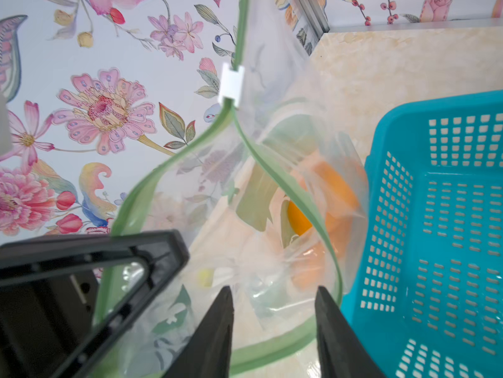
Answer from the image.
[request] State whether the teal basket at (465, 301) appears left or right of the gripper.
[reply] Right
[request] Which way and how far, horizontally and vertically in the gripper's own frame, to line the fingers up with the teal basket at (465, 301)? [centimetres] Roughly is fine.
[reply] Right by 20 cm and down by 12 cm
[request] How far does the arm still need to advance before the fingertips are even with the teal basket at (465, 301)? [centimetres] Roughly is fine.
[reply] Roughly 9 cm
